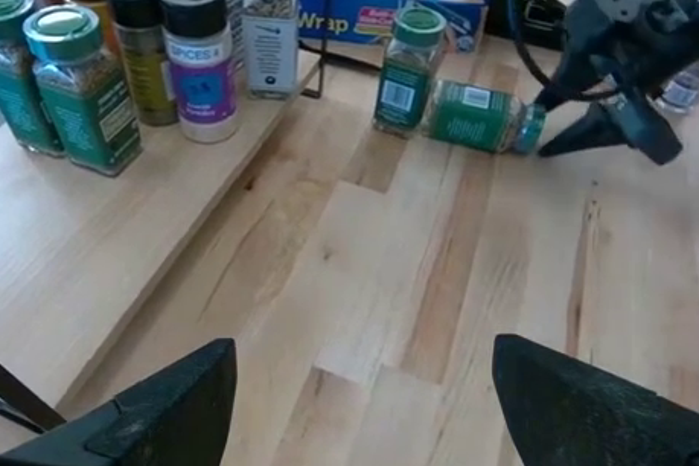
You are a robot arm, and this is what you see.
Query: If the green lid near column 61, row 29 were in the middle of the frame, which direction, left or right, would the camera turn to put the green-labelled jar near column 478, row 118 there instead?
Result: Right.
Query: Reading this photo left to right like a line of text, which comes first, the green-labelled jar or the green lid?
Result: The green lid.
Query: If this scene were split into depth-ordered layers for compositing, would the layer for the green lid sit below the layer for the green-labelled jar?
Result: No.
